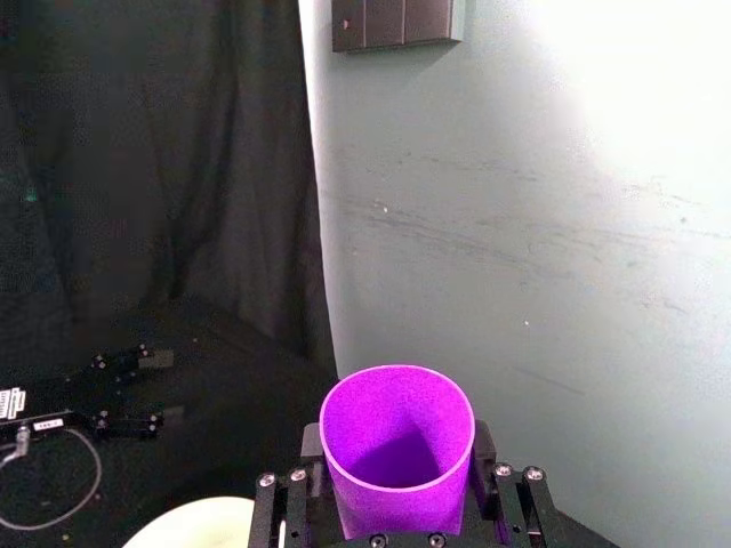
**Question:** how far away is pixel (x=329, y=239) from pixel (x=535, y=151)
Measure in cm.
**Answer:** 51.2 cm

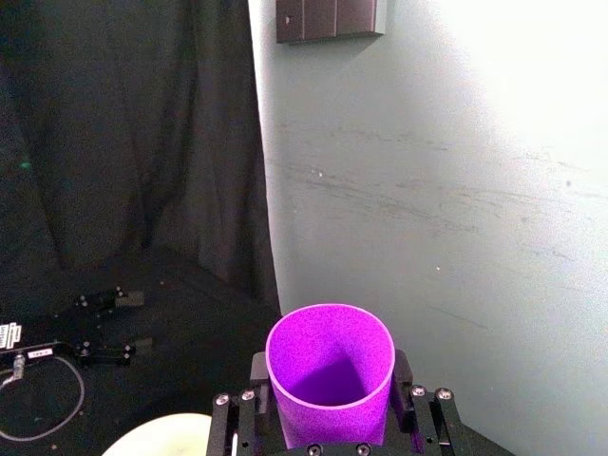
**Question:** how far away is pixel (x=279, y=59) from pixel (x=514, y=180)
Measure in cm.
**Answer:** 59.4 cm

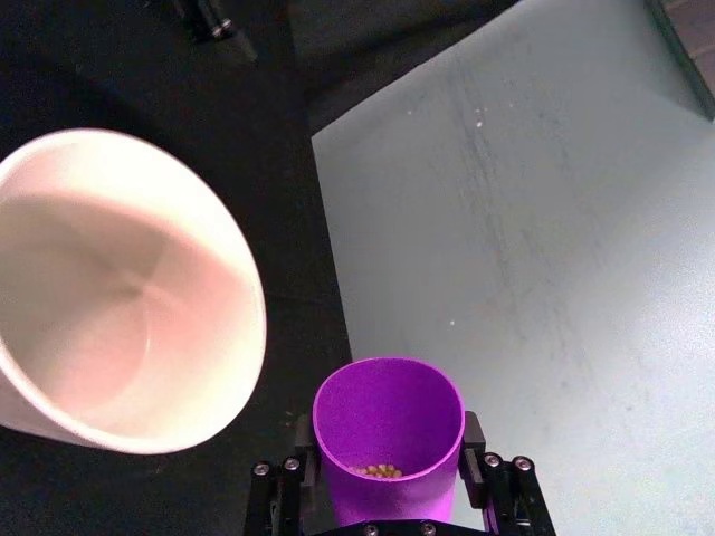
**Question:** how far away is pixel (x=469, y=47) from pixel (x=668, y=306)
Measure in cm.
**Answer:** 54.5 cm

